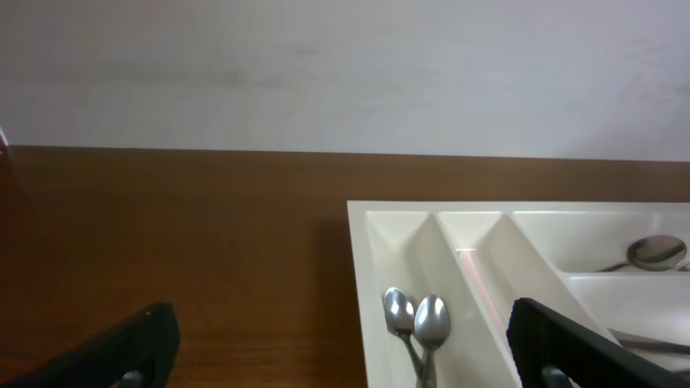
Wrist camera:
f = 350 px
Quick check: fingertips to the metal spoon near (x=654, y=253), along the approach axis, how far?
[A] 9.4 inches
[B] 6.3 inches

A

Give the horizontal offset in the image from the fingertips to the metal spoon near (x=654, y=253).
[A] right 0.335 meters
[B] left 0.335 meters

A

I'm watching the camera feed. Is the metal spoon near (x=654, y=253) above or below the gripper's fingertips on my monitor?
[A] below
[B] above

B

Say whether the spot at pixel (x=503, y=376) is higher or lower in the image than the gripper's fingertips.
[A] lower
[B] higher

A

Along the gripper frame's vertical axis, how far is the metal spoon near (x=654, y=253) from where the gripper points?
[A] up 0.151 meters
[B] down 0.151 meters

B

